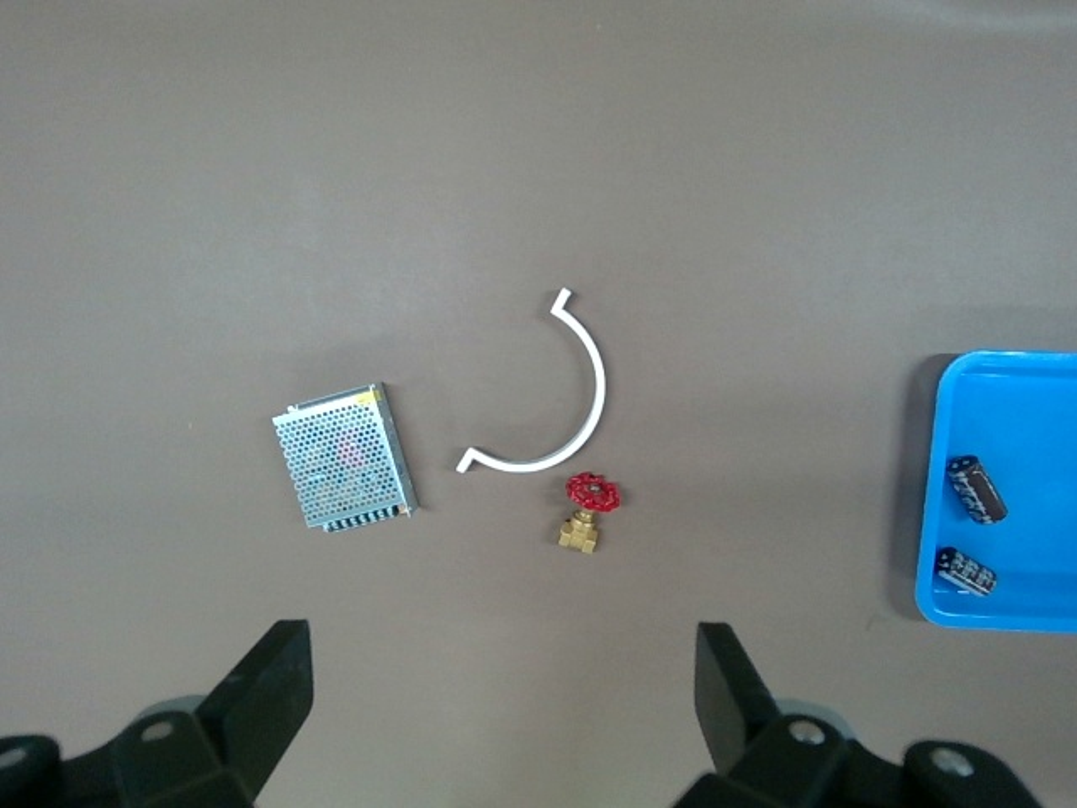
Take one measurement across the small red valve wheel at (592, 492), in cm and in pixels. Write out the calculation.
True span: about 5.0 cm
Opposite edges: (566, 492), (618, 492)
Apparent span = 618 - 566 = 52 px
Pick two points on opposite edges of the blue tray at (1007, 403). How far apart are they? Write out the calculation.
True span: about 26.4 cm
Opposite edges: (996, 352), (996, 628)
Apparent span = 628 - 352 = 276 px
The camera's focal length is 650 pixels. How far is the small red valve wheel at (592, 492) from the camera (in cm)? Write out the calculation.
Distance from the camera = focal length * true span / apparent span = 650 * 5.0 / 52 = 62.5 cm
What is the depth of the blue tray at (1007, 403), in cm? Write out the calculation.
Distance from the camera = focal length * true span / apparent span = 650 * 26.4 / 276 = 62.2 cm
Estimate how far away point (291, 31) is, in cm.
59.4
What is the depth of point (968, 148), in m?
0.590
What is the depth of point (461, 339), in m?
0.626
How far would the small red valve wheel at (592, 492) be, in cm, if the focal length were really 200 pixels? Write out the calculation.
Distance from the camera = focal length * true span / apparent span = 200 * 5.0 / 52 = 19.2 cm
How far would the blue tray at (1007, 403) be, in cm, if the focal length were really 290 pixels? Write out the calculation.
Distance from the camera = focal length * true span / apparent span = 290 * 26.4 / 276 = 27.7 cm
